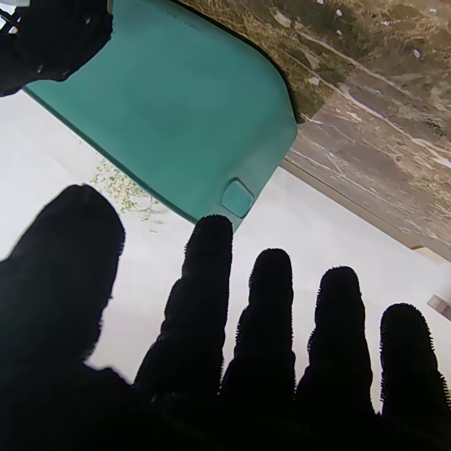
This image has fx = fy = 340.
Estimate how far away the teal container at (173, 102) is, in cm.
27.7
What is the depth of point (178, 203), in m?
0.269
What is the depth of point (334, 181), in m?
0.490
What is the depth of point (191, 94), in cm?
27.4
